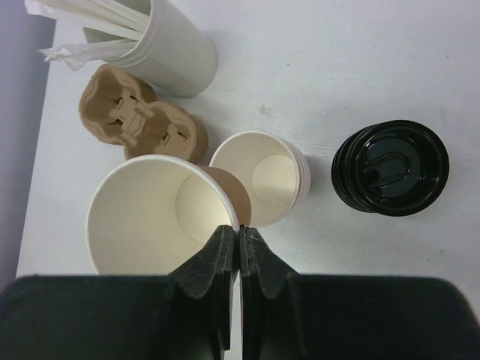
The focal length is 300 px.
If the lid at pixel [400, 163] were pushed toward the left edge of the photo, would it get horizontally farther from the brown pulp cup carrier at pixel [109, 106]? No.
If a laser pointer held at the brown pulp cup carrier put its dot on the lid, in which direction across the image was it shining, right or left? Right.
If an ultrasonic sensor beside the lens pinged both, which echo would return first: the lid or the brown pulp cup carrier? The lid.
Starting at the camera, which would the arm touch after the shorter straight move, the lid or the brown pulp cup carrier? The lid.
